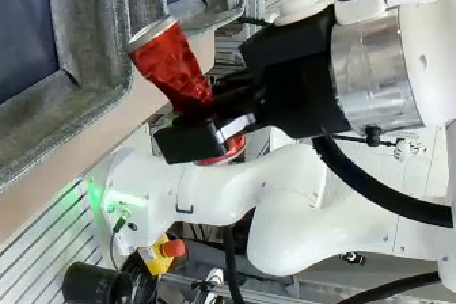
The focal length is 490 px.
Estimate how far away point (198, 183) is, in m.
0.865
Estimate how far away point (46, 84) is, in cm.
49.3
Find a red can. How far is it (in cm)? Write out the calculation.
Pixel: (159, 48)
Opposite edges: (149, 80), (193, 56)
Apparent size = √((193 - 149)² + (80 - 56)²) = 50 px
True size ≈ 4.0 cm
Distance from the camera = focal length × true size / apparent size = 490 × 4.0 / 50 = 39.2 cm
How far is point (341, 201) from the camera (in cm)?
77.2
